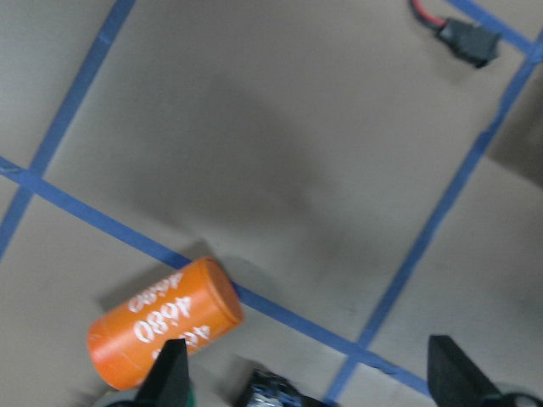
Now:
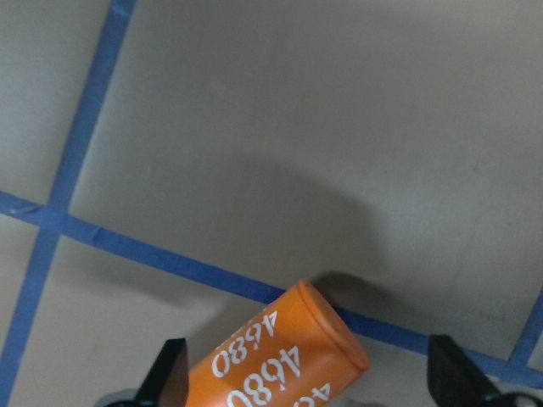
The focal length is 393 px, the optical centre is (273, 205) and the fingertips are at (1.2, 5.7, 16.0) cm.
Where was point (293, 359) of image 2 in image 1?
[185, 305]
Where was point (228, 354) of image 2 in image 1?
[142, 297]
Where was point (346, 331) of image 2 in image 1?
[233, 297]
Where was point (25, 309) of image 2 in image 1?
out of view
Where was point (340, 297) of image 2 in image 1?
[236, 275]
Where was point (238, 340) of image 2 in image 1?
[150, 289]
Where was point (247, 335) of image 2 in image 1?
[157, 286]
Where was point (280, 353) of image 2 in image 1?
[176, 299]
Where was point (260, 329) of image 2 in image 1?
[167, 283]
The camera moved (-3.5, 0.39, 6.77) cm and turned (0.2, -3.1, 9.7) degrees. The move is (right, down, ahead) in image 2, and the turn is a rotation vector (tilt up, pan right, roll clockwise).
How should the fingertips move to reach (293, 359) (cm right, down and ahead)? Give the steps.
Same point in image 1: (185, 305)
Lens distortion: small
Without the rotation = (185, 305) rotated by (-0.2, 3.1, -9.7) degrees = (225, 317)
Shift in x = 225 - 293 = -68 px
Pixels from centre = 225 - 273 = -48 px
Depth = (focal length · move right - pixels from centre · move ahead) / shift = (393 · (-3.5) - (-48) · 6.77) / (-68) = (-1375.5 - (-324.96)) / (-68) = -1050.54 / (-68) = 15.4 cm
Right of the camera = (x - centre x) · depth / focal length = (293 - 273) · 15.4 / 393 = 0.8 cm
Down from the camera = (y - centre y) · depth / focal length = (359 - 205) · 15.4 / 393 = 6.0 cm
Offset = (right, down, depth) - fingertips = (0.8, 6.0, 15.4) - (1.2, 5.7, 16.0) = (-0.4, 0.3, -0.6) cm
Between the fingers? yes
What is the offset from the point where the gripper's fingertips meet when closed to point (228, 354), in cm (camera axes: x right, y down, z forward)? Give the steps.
Same point in image 1: (142, 297)
Lens distortion: small
Without the rotation = (142, 297) rotated by (-0.2, 3.1, -9.7) degrees = (182, 316)
Shift in x = 182 - 228 = -46 px
Pixels from centre = 182 - 273 = -91 px
Depth = (focal length · move right - pixels from centre · move ahead) / shift = (393 · (-3.5) - (-91) · 6.77) / (-46) = (-1375.5 - (-616.07)) / (-46) = -759.43 / (-46) = 16.5 cm
Right of the camera = (x - centre x) · depth / focal length = (228 - 273) · 16.5 / 393 = -1.9 cm
Down from the camera = (y - centre y) · depth / focal length = (354 - 205) · 16.5 / 393 = 6.3 cm
Offset = (right, down, depth) - fingertips = (-1.9, 6.3, 16.5) - (1.2, 5.7, 16.0) = (-3.1, 0.6, 0.5) cm
Between the fingers? maybe
